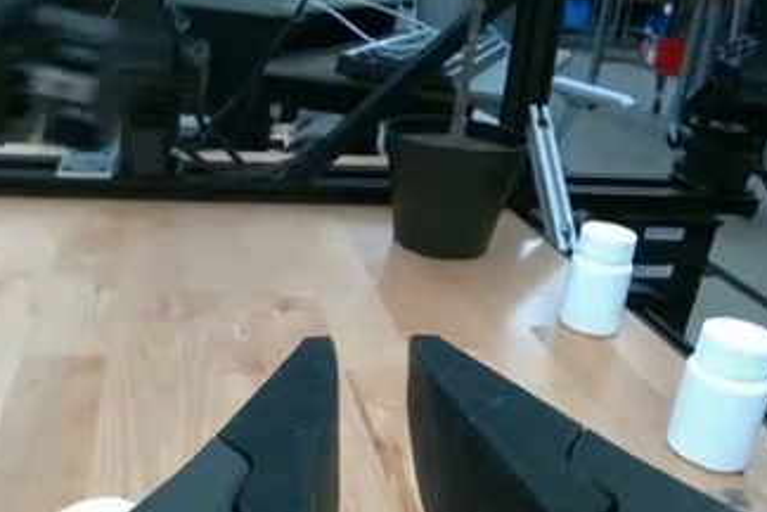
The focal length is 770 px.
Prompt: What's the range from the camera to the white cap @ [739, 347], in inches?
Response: 14.8 in

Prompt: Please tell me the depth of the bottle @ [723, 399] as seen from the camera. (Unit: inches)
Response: 15.1 in

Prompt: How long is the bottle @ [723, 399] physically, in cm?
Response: 8.0 cm

